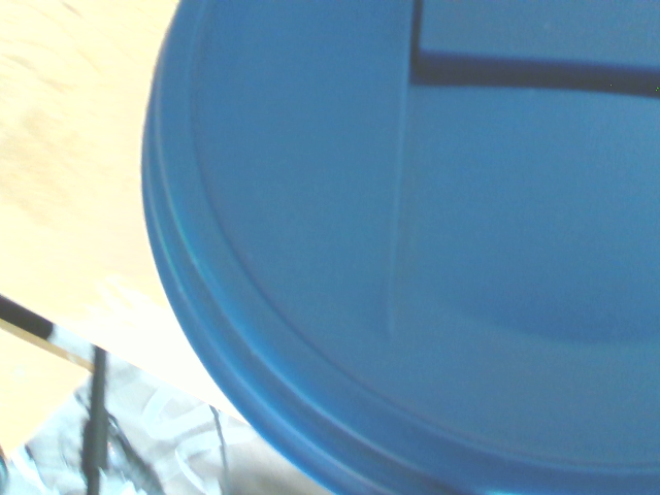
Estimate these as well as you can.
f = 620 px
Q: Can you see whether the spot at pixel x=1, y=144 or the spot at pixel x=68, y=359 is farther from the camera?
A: spot at pixel x=68, y=359
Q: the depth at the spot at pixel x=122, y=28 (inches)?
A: 12.2
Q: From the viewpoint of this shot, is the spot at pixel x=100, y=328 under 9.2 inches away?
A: No
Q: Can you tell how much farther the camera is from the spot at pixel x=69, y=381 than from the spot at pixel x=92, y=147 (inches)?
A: 10.6
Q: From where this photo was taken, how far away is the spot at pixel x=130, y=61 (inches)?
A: 12.5
